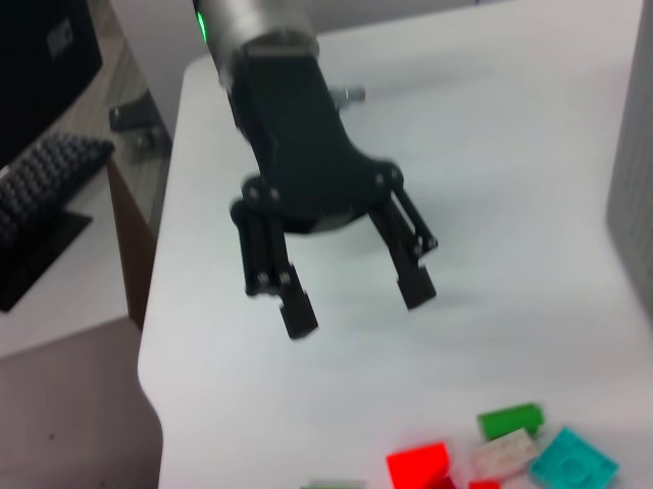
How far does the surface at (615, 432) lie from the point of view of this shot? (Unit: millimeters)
Approximately 329 millimeters.
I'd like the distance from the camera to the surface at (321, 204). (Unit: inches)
Approximately 11.0 inches.
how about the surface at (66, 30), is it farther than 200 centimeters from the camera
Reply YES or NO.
NO.
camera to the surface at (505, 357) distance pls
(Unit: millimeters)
Approximately 367 millimeters.
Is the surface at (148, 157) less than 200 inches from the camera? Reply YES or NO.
YES.
